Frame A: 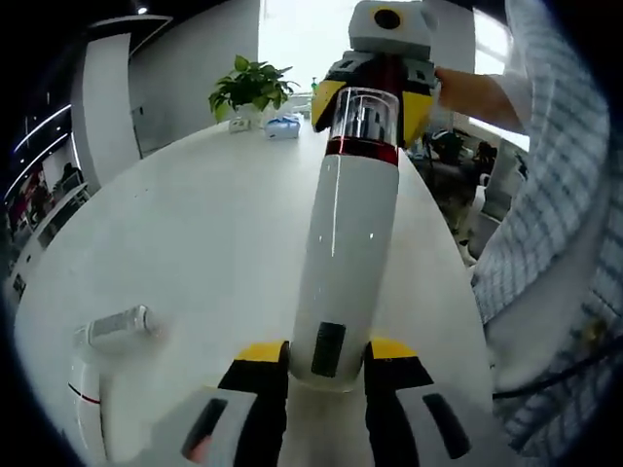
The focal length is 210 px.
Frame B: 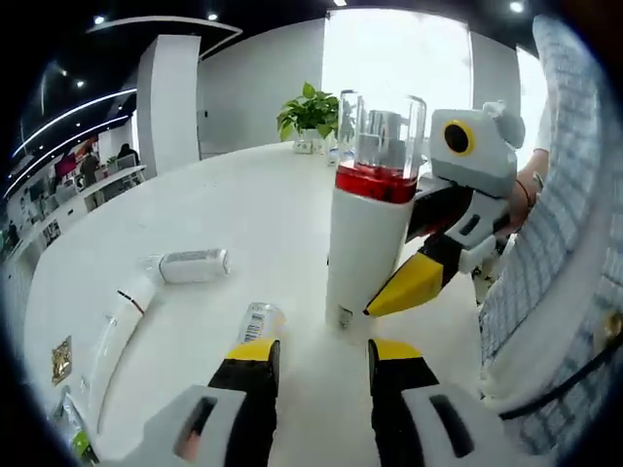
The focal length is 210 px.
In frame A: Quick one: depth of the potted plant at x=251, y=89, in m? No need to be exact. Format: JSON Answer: {"value_m": 0.64}
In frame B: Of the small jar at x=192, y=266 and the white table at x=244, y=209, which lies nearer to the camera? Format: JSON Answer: {"value": "small jar"}
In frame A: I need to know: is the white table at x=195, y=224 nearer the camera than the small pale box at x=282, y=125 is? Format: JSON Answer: {"value": true}
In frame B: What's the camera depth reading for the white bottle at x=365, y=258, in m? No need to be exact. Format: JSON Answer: {"value_m": 0.10}
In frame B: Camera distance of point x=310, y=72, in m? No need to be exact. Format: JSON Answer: {"value_m": 1.78}
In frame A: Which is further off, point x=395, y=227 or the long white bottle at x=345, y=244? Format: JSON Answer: {"value": "point x=395, y=227"}
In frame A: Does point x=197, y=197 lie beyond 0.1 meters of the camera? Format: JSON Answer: {"value": true}
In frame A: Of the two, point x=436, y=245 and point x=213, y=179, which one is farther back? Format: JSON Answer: {"value": "point x=213, y=179"}
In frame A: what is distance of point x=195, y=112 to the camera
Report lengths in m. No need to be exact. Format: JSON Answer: {"value_m": 1.77}
